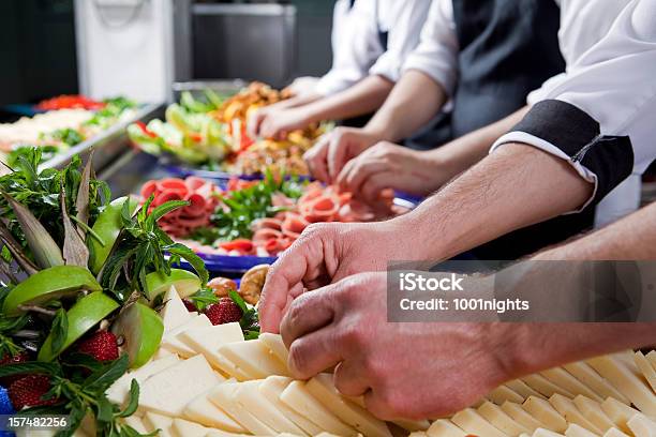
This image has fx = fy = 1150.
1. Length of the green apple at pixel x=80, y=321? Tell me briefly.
0.08 meters end to end.
